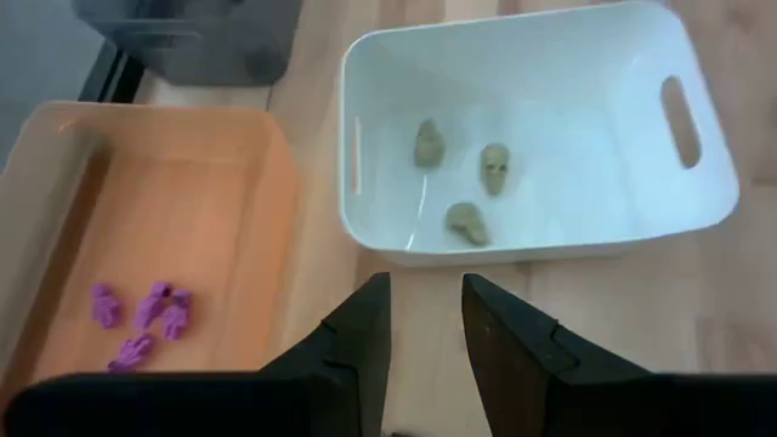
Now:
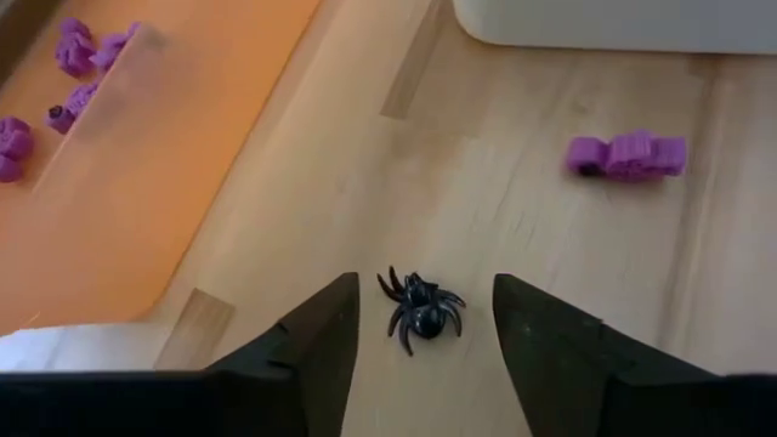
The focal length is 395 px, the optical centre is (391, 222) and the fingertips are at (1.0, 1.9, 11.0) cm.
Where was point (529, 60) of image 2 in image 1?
[430, 273]
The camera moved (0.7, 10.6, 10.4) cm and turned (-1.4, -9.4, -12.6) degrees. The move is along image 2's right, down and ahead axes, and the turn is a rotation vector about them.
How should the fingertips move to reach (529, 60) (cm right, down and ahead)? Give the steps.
Same point in image 1: (430, 273)
Lens distortion: small
Corrected for the turn = (430, 273) rotated by (1.4, 9.4, 12.6) degrees = (485, 279)
Parallax in y = 279 - 60 = 219 px
Pixels from centre = 279 - 222 = 57 px
Depth = (focal length * move down - pixels from centre * move ahead) / parallax = (395 * 10.6 - 57 * 10.4) / 219 = (4187 - 592.8) / 219 = 3594.2 / 219 = 16.4 cm
Right of the camera = (x - centre x) * depth / focal length = (529 - 391) * 16.4 / 395 = 5.7 cm
Down from the camera = (y - centre y) * depth / focal length = (60 - 222) * 16.4 / 395 = -6.7 cm
From the fingertips = (right, down, depth) - fingertips = (5.7, -6.7, 16.4) - (1.0, 1.9, 11.0) = (4.7, -8.6, 5.4) cm
If I closed now, would that point be between the fingertips? no
